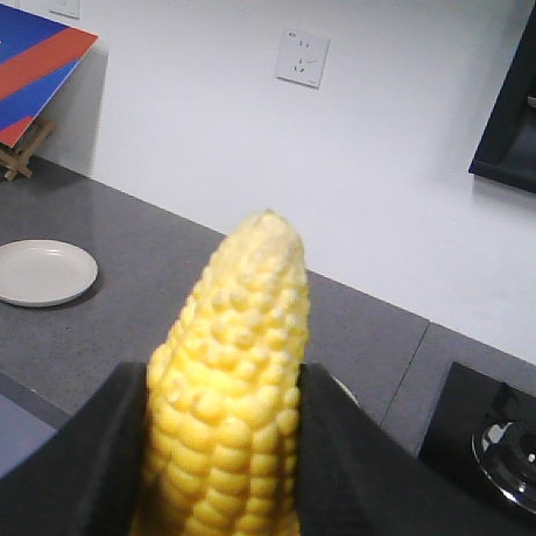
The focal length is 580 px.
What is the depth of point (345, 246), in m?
1.15
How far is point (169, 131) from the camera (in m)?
1.25
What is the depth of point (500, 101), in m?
0.85
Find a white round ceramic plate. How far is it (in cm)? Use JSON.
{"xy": [34, 273], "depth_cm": 103.3}
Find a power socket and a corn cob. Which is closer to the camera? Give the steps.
Power socket: pixel (304, 49), depth ≈ 103.5 cm
Corn cob: pixel (218, 471), depth ≈ 9.2 cm
Depths: 9.2 < 103.5
Closer: corn cob
